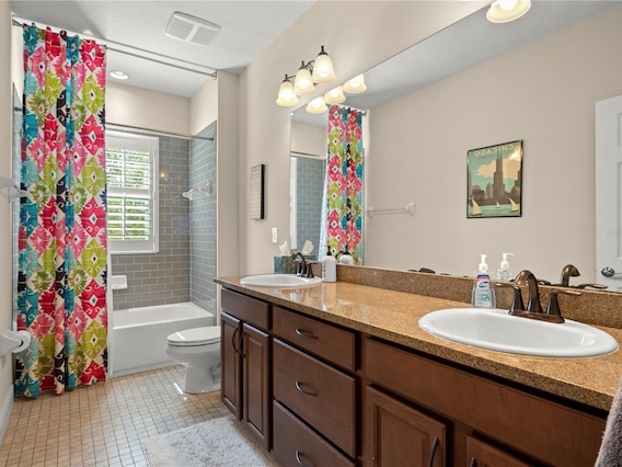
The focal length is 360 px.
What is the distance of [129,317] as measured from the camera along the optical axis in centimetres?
370

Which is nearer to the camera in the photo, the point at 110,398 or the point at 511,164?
the point at 511,164

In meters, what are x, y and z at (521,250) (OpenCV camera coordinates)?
(0.77, 0.06, 1.36)

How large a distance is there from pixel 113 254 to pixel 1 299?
1.69m

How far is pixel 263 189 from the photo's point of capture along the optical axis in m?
3.01

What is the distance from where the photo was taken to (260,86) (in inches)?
120

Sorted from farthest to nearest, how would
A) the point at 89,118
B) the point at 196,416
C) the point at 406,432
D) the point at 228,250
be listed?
the point at 228,250, the point at 89,118, the point at 196,416, the point at 406,432

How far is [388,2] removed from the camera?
6.27 ft

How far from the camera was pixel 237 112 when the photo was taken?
3.37 meters

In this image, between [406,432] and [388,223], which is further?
[388,223]

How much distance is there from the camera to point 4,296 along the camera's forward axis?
216 cm

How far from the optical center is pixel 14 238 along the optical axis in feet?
8.12

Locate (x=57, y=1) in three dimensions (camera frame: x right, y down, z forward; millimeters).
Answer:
(-1650, -1506, 2298)

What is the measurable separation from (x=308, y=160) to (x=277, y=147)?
430 mm

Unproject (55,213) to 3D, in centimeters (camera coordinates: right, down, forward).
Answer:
(-187, -15, 258)

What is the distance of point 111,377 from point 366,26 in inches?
122

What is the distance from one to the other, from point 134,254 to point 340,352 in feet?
10.7

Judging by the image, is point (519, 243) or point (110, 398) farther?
point (110, 398)

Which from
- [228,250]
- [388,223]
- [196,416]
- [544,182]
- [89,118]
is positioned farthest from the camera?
[228,250]

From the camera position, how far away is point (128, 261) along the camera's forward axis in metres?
3.82

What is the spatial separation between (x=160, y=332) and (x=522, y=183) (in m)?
2.92

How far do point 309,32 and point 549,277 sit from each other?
6.91 feet

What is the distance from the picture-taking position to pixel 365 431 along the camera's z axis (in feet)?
3.90
